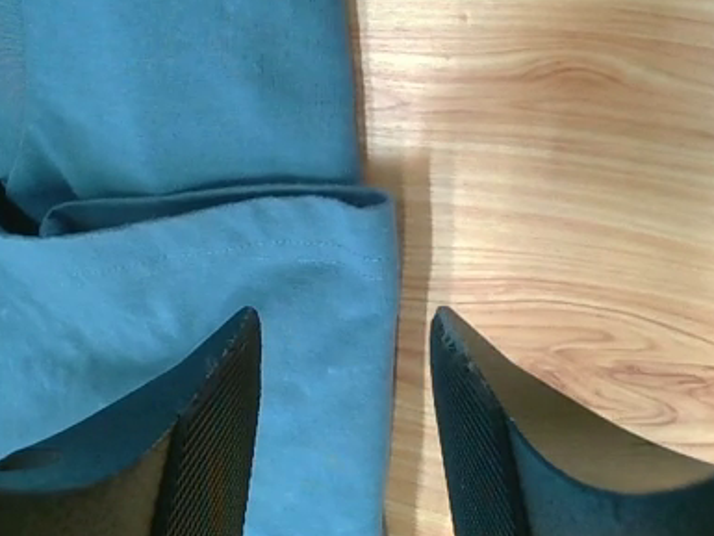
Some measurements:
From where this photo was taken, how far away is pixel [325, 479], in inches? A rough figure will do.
about 9 in
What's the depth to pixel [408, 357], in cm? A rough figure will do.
about 22 cm
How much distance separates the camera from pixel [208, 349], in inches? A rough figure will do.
about 5 in
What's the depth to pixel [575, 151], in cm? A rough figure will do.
about 17 cm
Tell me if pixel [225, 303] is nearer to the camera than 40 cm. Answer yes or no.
yes
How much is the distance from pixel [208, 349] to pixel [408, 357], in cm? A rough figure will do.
about 11 cm
